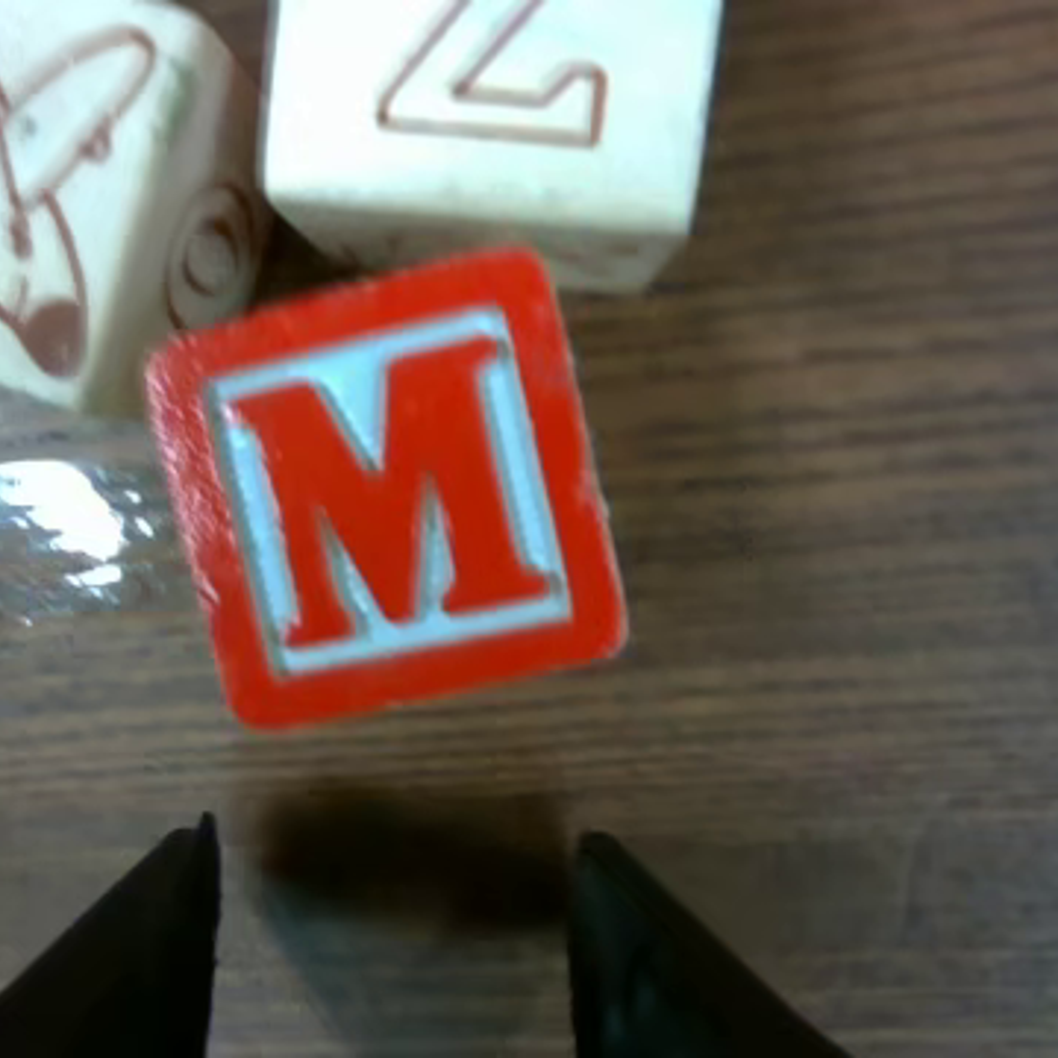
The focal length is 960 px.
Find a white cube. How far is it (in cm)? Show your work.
Pixel: (483, 121)
Endpoints: (265, 145), (700, 145)
Span in pixels = 700 - 265 = 435 px
Real span ≈ 3.0 cm
Distance = focal length × real span / span in pixels = 960 × 3.0 / 435 = 6.6 cm
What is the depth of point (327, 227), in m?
0.075
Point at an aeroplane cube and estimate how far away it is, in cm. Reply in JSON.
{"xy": [27, 218], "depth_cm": 6.9}
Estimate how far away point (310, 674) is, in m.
0.069
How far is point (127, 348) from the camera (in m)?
0.073
